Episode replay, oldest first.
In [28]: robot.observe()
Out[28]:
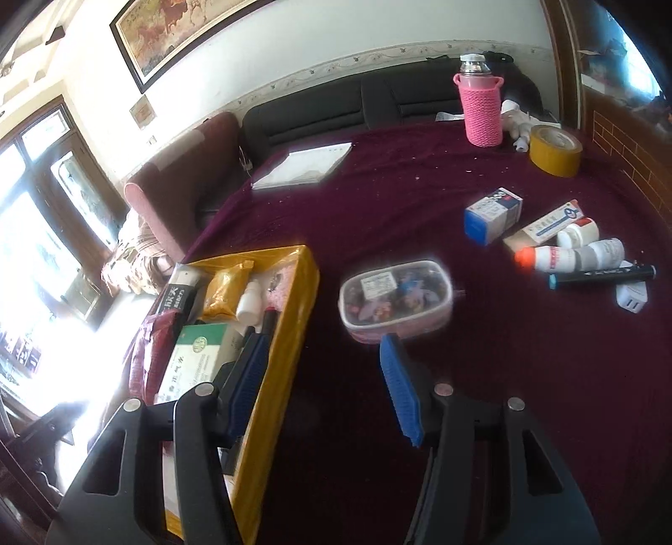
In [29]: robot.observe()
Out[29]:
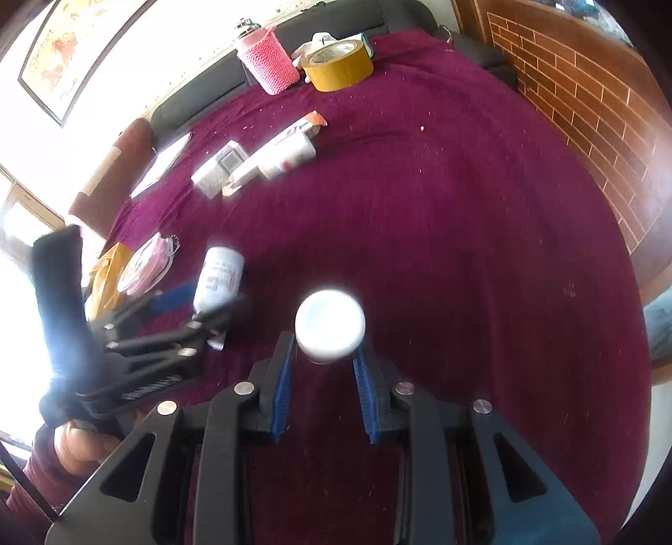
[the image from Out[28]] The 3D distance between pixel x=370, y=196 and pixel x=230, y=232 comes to 256 mm.
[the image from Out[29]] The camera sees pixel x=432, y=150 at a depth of 188 mm.
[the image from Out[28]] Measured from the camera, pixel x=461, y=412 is 62 mm away.
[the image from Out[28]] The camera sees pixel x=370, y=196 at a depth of 378 mm.
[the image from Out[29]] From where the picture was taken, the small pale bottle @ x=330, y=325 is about 109 mm away.
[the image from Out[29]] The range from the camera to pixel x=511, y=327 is 112 mm.
